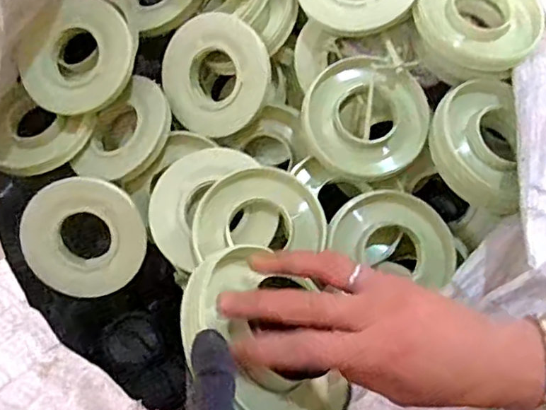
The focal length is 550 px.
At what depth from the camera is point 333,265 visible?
1.143 ft

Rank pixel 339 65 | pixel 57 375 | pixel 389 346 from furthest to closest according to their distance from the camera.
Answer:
pixel 339 65
pixel 57 375
pixel 389 346

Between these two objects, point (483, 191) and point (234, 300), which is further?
point (483, 191)

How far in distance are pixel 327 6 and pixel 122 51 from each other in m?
0.226

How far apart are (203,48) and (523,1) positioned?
13.67 inches

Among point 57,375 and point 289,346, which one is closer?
point 289,346

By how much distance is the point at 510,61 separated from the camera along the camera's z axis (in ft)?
1.869

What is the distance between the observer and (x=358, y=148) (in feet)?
1.908

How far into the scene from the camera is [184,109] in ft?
2.029

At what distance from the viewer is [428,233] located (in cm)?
57.4

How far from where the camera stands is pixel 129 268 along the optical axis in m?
0.605

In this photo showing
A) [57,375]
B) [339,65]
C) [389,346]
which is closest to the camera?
[389,346]

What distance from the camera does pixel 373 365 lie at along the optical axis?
1.037 feet

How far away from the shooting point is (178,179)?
563mm

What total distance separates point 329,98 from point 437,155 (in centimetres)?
12.4

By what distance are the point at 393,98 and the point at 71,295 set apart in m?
0.407

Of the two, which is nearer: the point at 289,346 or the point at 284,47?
the point at 289,346

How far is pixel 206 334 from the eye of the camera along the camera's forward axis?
302 mm

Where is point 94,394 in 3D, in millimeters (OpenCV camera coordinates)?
(-161, 170, 501)

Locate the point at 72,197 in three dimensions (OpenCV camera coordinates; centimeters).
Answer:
(-21.1, -0.8, 57.7)

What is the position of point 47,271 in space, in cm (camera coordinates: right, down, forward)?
(-24.1, 7.1, 59.0)

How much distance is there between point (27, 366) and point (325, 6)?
46.8 centimetres

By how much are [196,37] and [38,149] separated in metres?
0.220
